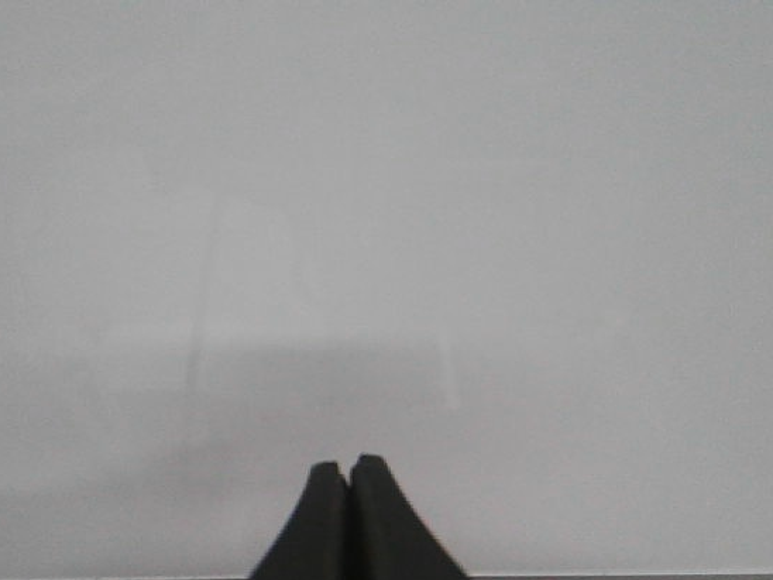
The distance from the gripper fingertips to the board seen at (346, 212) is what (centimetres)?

roughly 12.4 centimeters

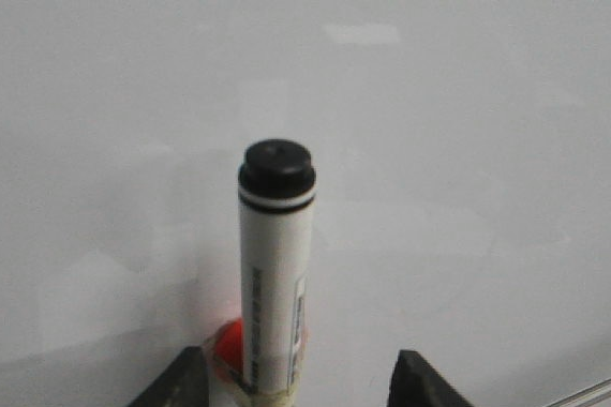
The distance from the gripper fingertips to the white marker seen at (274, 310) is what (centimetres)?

roughly 1.8 centimeters

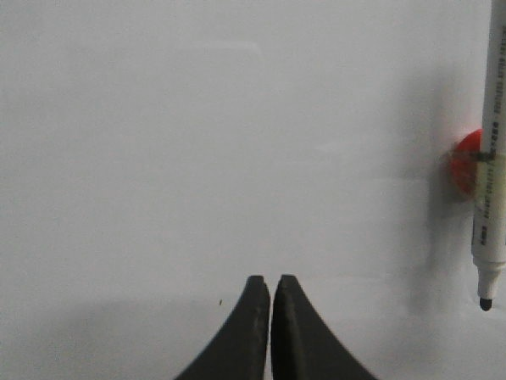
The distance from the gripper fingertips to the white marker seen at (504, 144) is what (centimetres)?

roughly 10.1 centimeters

